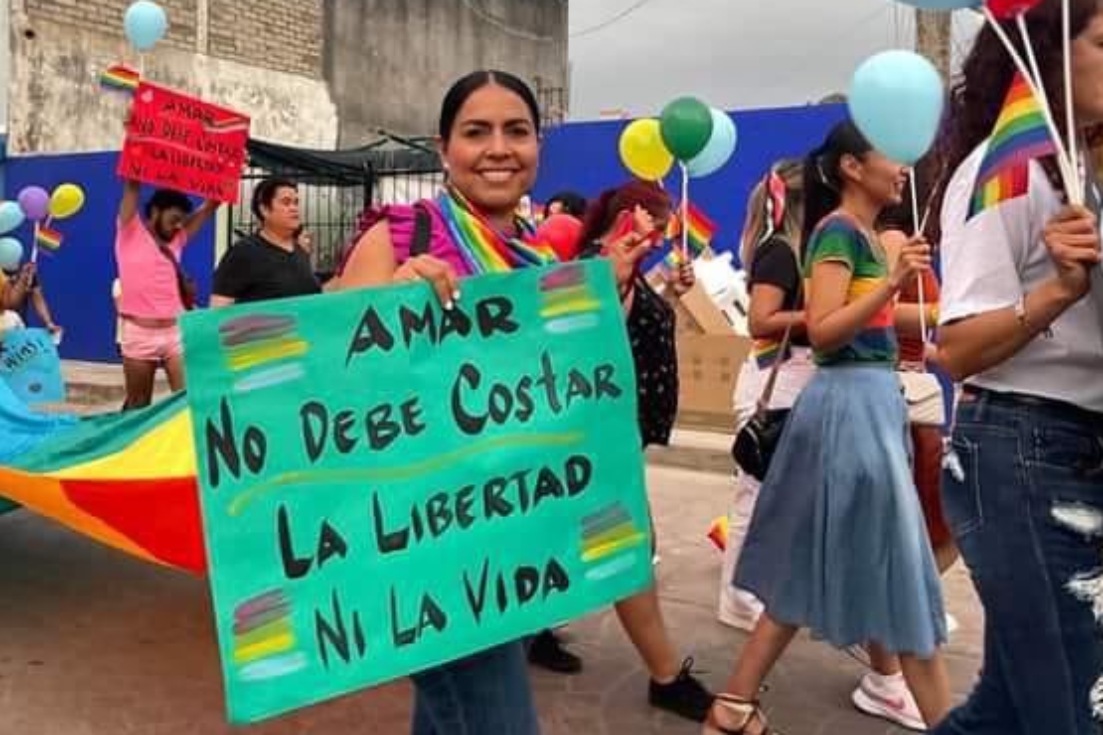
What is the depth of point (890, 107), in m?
2.844
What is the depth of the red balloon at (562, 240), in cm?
441.8
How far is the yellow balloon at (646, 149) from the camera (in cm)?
509.0
